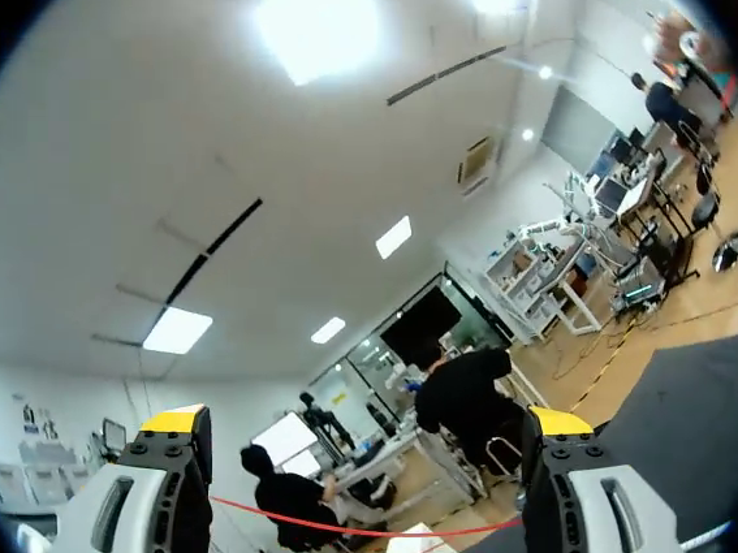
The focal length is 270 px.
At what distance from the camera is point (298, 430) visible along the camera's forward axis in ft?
6.989

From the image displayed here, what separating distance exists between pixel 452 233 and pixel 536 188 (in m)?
2.057

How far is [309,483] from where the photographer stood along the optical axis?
1.354 m

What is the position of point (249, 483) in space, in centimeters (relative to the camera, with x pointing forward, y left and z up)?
(229.7, 140.9, -238.9)

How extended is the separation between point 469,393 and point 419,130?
238.7 centimetres

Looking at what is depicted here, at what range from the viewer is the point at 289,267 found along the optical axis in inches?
110.59

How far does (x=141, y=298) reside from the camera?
161.7 cm

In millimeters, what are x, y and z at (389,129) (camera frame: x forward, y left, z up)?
(2196, -185, 1314)

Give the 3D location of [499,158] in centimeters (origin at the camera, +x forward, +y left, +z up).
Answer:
(402.1, -221.7, 206.0)

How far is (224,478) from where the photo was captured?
2082 millimetres

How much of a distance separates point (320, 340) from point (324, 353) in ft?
3.231

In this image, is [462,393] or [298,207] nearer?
[462,393]

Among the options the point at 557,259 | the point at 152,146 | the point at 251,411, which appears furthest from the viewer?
the point at 557,259

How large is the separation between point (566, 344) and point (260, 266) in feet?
11.534

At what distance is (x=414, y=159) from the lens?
109.53 inches

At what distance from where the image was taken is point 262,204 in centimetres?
195.6

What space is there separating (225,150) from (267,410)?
3.995 metres

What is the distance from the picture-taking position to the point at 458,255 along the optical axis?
477.4 centimetres

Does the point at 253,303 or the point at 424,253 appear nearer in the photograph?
the point at 253,303

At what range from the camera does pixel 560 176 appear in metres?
4.359

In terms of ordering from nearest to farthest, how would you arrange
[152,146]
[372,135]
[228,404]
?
1. [152,146]
2. [372,135]
3. [228,404]

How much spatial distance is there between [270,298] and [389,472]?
9.591ft

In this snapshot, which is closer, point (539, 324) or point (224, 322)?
point (224, 322)
